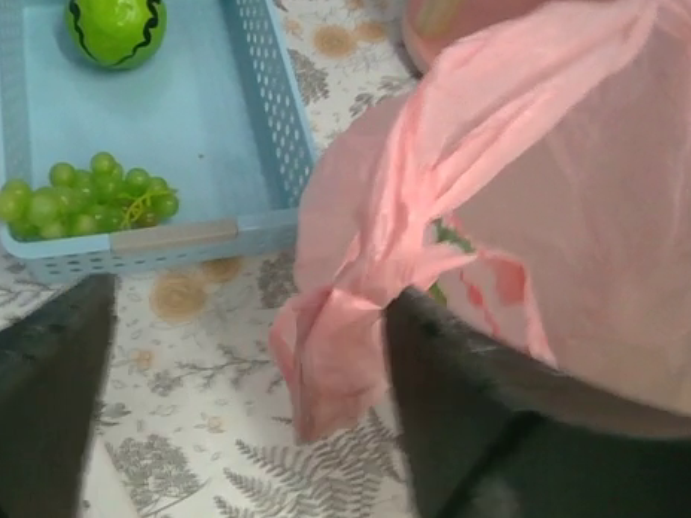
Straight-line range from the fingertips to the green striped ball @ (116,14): 16 inches.
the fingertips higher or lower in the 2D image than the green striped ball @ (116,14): Lower.
